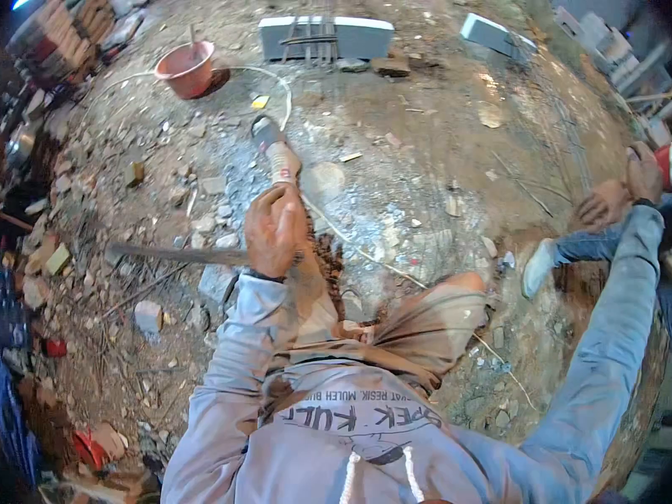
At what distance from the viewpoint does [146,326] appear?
2.365 feet

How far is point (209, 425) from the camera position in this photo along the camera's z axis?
23.2 cm

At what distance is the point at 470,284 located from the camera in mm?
555

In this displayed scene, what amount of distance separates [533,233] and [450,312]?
0.771 m

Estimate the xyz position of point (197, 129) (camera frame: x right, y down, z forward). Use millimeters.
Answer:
(-579, -512, 886)

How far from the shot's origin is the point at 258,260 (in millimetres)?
348

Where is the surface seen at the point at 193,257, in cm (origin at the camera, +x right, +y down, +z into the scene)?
(-47.8, 2.1, 77.9)

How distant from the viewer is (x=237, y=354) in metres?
0.317

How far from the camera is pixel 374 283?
824 millimetres

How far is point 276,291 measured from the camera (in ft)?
1.153

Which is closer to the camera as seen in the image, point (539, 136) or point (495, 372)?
point (495, 372)

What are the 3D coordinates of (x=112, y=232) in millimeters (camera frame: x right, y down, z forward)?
(-933, -77, 780)

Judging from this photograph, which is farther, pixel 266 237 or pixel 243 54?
pixel 243 54

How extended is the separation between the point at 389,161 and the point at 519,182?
0.629 metres

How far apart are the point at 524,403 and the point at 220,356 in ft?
3.928

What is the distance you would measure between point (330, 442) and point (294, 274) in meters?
0.370

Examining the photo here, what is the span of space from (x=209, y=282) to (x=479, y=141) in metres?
1.229

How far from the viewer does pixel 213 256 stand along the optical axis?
2.556 feet

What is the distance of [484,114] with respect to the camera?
1006 millimetres

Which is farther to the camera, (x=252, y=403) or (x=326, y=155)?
(x=326, y=155)

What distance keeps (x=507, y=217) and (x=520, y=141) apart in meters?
0.480

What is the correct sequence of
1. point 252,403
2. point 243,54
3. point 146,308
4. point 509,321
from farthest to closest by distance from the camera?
1. point 243,54
2. point 509,321
3. point 146,308
4. point 252,403

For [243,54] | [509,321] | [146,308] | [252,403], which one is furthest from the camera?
[243,54]
